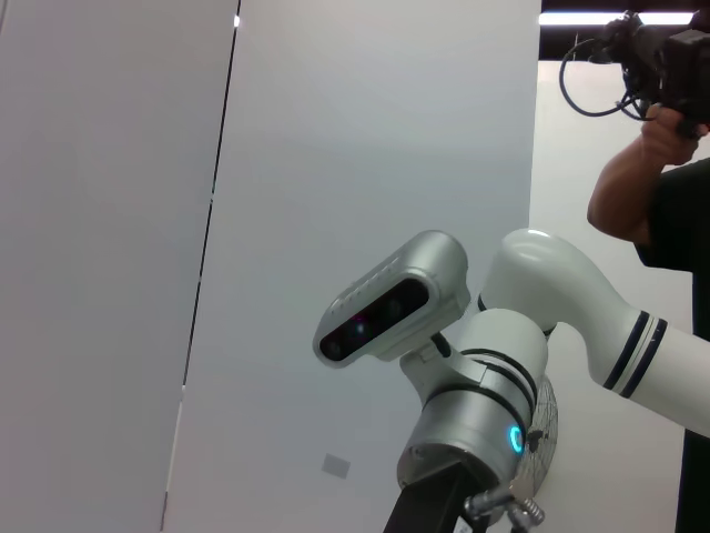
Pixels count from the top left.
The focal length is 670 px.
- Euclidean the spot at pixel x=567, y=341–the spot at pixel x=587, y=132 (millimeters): 769
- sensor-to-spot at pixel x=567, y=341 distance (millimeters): 2455
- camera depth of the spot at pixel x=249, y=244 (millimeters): 868
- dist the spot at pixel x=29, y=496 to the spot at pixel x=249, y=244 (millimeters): 400
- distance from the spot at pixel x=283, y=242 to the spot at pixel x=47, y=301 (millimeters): 343
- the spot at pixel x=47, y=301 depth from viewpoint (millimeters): 570
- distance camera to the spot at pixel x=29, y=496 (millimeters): 560
